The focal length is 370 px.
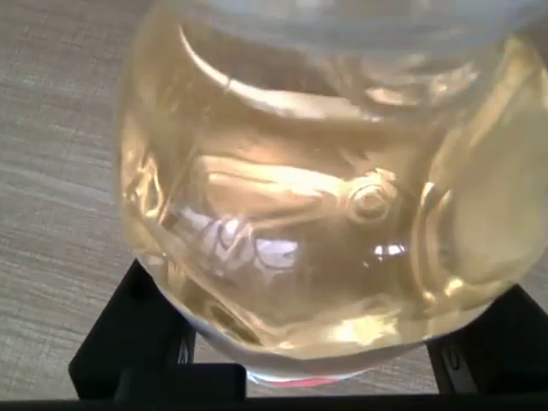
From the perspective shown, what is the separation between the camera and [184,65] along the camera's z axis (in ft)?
0.660

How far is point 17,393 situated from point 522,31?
339mm

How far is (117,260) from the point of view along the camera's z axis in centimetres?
18.4

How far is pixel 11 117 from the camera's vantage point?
205 millimetres

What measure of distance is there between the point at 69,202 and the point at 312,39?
164 millimetres

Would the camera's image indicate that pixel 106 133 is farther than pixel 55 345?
Yes

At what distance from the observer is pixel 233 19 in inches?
8.58

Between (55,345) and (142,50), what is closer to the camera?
(55,345)

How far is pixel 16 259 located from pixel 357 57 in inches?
8.32

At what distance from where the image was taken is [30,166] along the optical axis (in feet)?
0.645

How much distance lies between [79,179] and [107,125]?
0.114 feet

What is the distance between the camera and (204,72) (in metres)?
0.198

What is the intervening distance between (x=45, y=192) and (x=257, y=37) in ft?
0.476

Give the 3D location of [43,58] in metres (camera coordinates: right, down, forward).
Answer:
(-0.137, -0.088, 0.217)

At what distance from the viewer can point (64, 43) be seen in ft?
0.722

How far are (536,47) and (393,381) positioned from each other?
21.5cm

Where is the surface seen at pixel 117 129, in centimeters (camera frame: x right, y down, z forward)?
(-8.7, -4.2, 20.5)

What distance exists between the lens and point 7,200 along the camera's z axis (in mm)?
191

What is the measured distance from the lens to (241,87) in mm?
199

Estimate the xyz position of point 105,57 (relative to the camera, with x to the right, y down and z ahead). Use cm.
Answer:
(-10.0, -8.8, 21.8)
